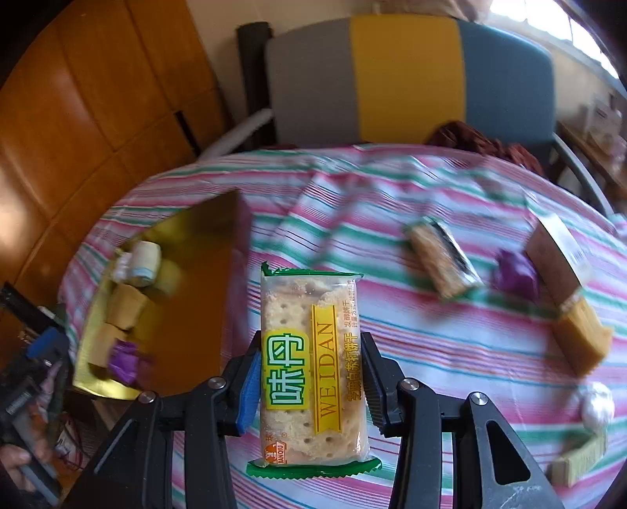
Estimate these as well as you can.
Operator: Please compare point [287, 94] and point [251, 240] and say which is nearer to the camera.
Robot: point [251, 240]
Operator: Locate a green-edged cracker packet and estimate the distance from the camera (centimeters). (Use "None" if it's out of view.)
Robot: [310, 365], 9.7 centimeters
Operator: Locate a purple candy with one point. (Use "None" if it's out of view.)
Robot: [514, 276]
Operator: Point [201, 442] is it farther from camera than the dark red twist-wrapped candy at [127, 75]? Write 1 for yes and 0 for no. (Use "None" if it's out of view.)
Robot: None
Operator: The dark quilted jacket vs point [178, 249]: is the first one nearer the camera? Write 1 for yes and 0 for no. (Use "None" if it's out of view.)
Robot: None
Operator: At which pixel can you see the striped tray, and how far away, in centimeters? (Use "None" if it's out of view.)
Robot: None
